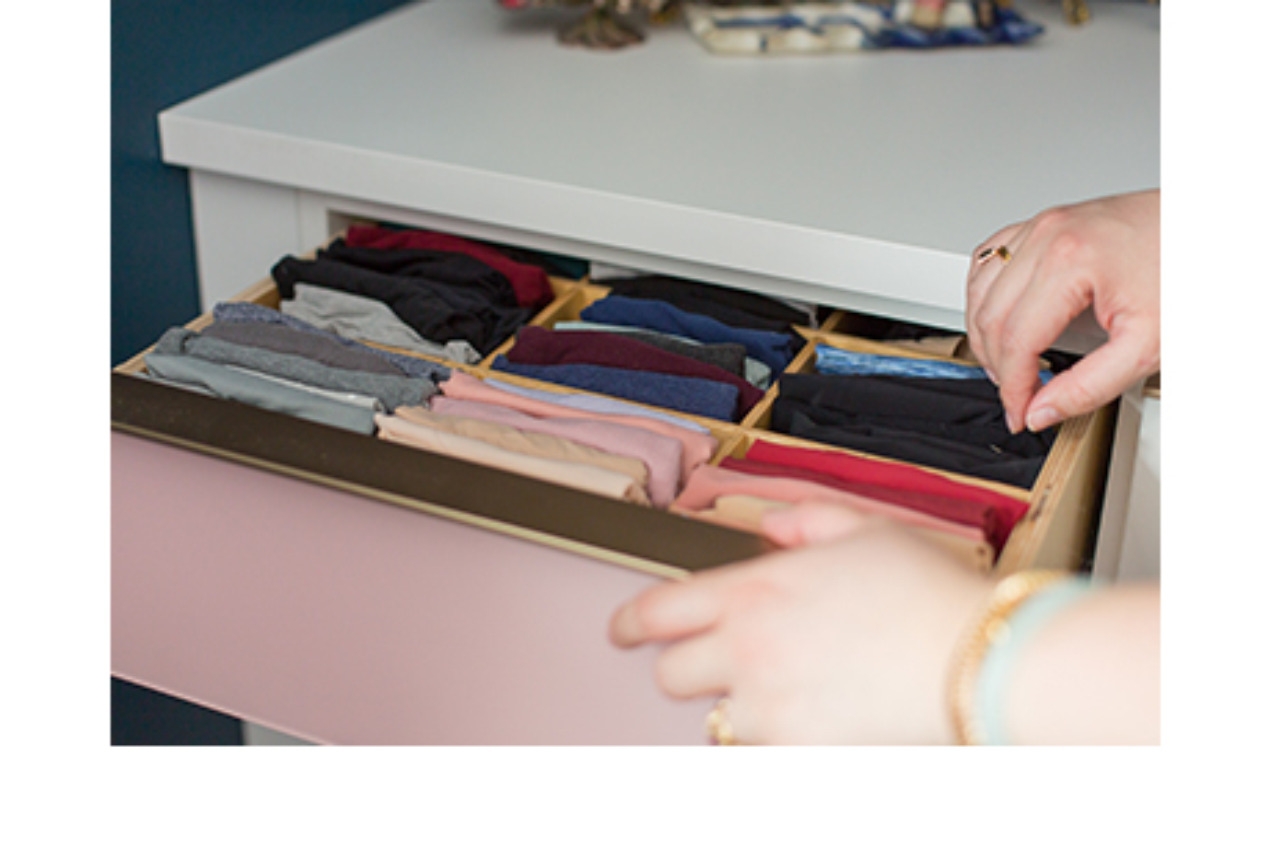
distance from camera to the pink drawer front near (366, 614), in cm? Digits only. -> 85.4
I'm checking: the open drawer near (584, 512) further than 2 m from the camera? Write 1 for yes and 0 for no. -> 0
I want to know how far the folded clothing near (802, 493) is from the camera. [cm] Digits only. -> 87.1
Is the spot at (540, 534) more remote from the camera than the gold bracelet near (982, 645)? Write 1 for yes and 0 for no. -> 1
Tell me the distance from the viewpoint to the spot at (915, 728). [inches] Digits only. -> 26.4
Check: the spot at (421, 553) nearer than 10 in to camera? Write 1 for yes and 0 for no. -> 0
